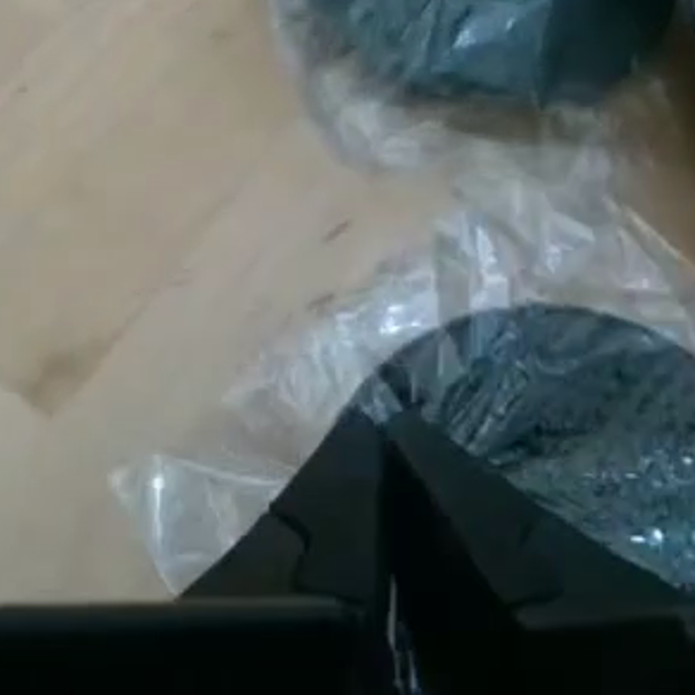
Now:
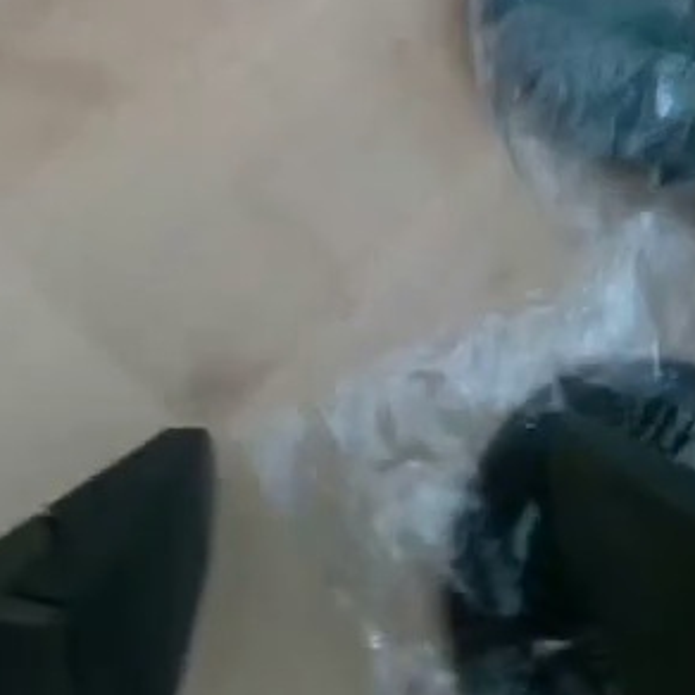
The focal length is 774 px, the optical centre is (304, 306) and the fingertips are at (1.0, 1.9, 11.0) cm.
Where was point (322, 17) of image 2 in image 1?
[137, 20]
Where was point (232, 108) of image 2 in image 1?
[55, 116]
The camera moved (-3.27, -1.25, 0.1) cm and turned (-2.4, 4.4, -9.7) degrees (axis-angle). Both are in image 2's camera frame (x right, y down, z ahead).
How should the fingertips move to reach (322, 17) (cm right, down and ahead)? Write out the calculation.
In image 1: (137, 20)
Lens distortion: small
With the camera's turn undone = (137, 20) rotated by (2.4, -4.4, 9.7) degrees = (126, -53)
Shift in x = 126 - 322 = -196 px
Pixels from centre = 126 - 304 = -178 px
Depth = (focal length * move right - pixels from centre * move ahead) / shift = (774 * (-3.27) - (-178) * 0.1) / (-196) = (-2530.98 - (-17.8)) / (-196) = -2513.18 / (-196) = 12.8 cm
Right of the camera = (x - centre x) * depth / focal length = (322 - 304) * 12.8 / 774 = 0.3 cm
Down from the camera = (y - centre y) * depth / focal length = (17 - 306) * 12.8 / 774 = -4.8 cm
From the fingertips = (right, down, depth) - fingertips = (0.3, -4.8, 12.8) - (1.0, 1.9, 11.0) = (-0.7, -6.7, 1.8) cm
If I closed now, would that point be between the fingertips? no
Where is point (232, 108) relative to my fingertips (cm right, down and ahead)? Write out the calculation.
In image 1: (55, 116)
Lens distortion: small
With the camera's turn undone = (55, 116) rotated by (2.4, -4.4, 9.7) degrees = (25, 30)
Shift in x = 25 - 232 = -207 px
Pixels from centre = 25 - 304 = -279 px
Depth = (focal length * move right - pixels from centre * move ahead) / shift = (774 * (-3.27) - (-279) * 0.1) / (-207) = (-2530.98 - (-27.9)) / (-207) = -2503.08 / (-207) = 12.1 cm
Right of the camera = (x - centre x) * depth / focal length = (232 - 304) * 12.1 / 774 = -1.1 cm
Down from the camera = (y - centre y) * depth / focal length = (108 - 306) * 12.1 / 774 = -3.1 cm
From the fingertips = (right, down, depth) - fingertips = (-1.1, -3.1, 12.1) - (1.0, 1.9, 11.0) = (-2.1, -5.0, 1.1) cm
If I closed now, would that point be between the fingertips? no
